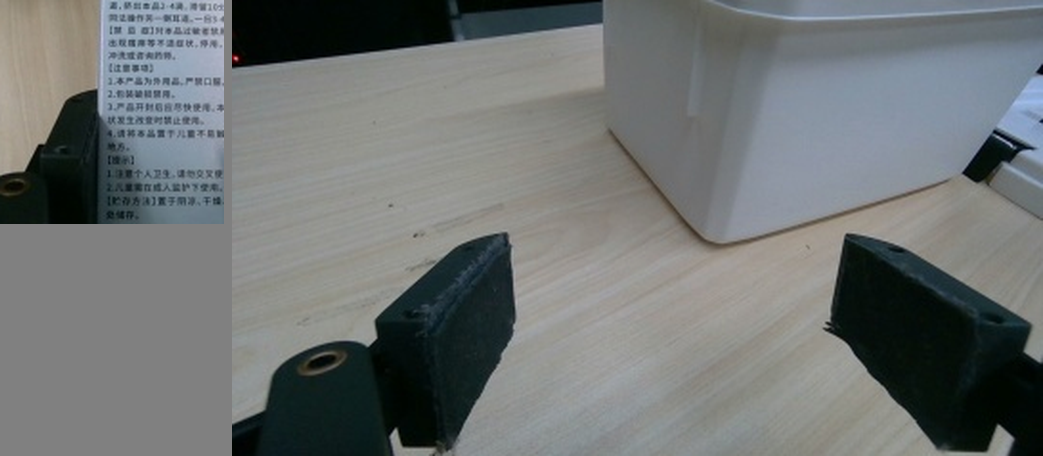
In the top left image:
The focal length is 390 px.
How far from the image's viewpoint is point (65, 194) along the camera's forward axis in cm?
7.3

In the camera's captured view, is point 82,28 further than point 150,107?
Yes

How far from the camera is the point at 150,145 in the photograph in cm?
8.6

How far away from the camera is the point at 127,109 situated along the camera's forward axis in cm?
8.8

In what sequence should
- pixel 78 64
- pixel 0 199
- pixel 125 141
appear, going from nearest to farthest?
1. pixel 0 199
2. pixel 125 141
3. pixel 78 64

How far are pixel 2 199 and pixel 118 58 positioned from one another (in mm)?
40

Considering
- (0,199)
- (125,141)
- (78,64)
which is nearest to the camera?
(0,199)

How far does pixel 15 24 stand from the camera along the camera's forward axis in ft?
1.166

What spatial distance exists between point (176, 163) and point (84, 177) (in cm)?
2.3

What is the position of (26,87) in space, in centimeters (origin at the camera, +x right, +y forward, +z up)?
(-7.3, 34.2, 2.1)

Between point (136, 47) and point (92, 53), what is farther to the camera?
point (92, 53)

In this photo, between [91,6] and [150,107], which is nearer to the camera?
[150,107]

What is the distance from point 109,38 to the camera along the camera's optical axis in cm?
9.0

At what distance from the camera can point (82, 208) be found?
0.074 metres

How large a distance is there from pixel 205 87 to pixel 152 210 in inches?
1.15

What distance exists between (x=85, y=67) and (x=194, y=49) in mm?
257

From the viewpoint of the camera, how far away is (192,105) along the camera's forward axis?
8.7cm

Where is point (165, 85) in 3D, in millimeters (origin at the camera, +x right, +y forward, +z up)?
(12, 88, 6)

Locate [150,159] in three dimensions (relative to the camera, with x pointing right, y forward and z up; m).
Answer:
(0.009, 0.086, -0.010)

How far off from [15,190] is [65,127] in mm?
18

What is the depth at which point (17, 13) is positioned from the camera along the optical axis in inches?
14.06

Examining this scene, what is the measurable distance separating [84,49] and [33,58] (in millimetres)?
45

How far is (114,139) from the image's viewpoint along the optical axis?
0.087 m
